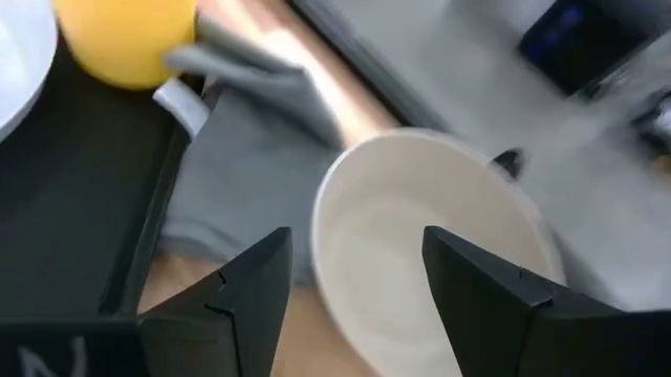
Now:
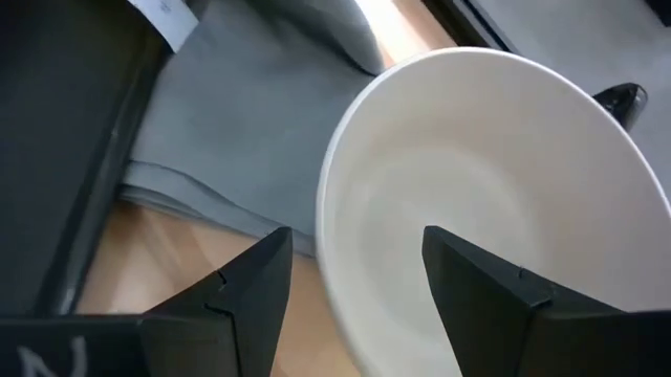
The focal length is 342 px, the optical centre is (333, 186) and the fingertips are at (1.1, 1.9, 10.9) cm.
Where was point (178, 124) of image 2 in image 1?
[200, 189]
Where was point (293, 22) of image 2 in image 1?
[277, 113]
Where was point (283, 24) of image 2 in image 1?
[270, 115]
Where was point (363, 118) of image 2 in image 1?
[337, 180]
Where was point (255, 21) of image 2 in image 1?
[249, 113]
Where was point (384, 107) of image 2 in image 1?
[348, 173]
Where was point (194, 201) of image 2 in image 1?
[214, 243]
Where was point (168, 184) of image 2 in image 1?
[194, 232]
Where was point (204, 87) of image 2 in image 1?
[216, 163]
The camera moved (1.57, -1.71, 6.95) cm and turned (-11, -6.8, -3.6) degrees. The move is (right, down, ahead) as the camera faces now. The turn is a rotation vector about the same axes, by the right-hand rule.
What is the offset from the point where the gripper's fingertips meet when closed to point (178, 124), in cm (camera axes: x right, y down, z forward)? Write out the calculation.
Match in image 1: (200, 189)
Lens distortion: small
Corrected for the turn = (200, 189) rotated by (11, 6.8, 3.6) degrees = (245, 117)
Shift in x = 245 - 178 = 67 px
Pixels from centre = 245 - 333 = -88 px
Depth = (focal length · move right - pixels from centre · move ahead) / shift = (342 · 1.57 - (-88) · 6.95) / 67 = (536.94 - (-611.6)) / 67 = 1148.54 / 67 = 17.1 cm
Right of the camera = (x - centre x) · depth / focal length = (178 - 333) · 17.1 / 342 = -7.8 cm
Down from the camera = (y - centre y) · depth / focal length = (124 - 186) · 17.1 / 342 = -3.1 cm
From the fingertips = (right, down, depth) - fingertips = (-7.8, -3.1, 17.1) - (1.1, 1.9, 10.9) = (-8.9, -5.0, 6.2) cm
Is that point where the fingertips would close? no
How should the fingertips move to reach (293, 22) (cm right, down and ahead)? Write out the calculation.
Match in image 1: (277, 113)
Lens distortion: small
Corrected for the turn = (277, 113) rotated by (11, 6.8, 3.6) degrees = (323, 39)
Shift in x = 323 - 293 = 30 px
Pixels from centre = 323 - 333 = -10 px
Depth = (focal length · move right - pixels from centre · move ahead) / shift = (342 · 1.57 - (-10) · 6.95) / 30 = (536.94 - (-69.5)) / 30 = 606.44 / 30 = 20.2 cm
Right of the camera = (x - centre x) · depth / focal length = (293 - 333) · 20.2 / 342 = -2.4 cm
Down from the camera = (y - centre y) · depth / focal length = (22 - 186) · 20.2 / 342 = -9.7 cm
From the fingertips = (right, down, depth) - fingertips = (-2.4, -9.7, 20.2) - (1.1, 1.9, 10.9) = (-3.5, -11.6, 9.3) cm
Is that point where the fingertips would close? no
